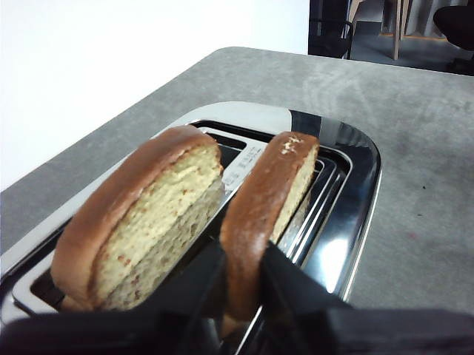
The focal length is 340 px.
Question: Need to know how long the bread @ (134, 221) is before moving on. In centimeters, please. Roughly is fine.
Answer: ~10cm

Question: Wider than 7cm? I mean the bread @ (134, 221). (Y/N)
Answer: N

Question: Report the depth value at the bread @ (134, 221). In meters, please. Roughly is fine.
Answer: ~0.15m

